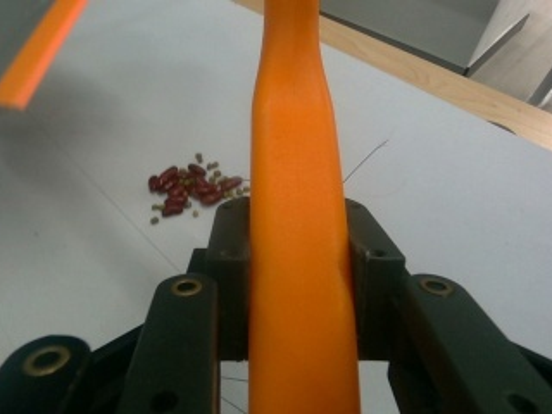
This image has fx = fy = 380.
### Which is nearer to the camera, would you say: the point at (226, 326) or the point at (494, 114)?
The point at (226, 326) is closer.

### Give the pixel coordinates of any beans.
(192, 187)

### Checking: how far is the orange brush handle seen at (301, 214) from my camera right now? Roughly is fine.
That's 88 mm.

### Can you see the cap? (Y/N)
N

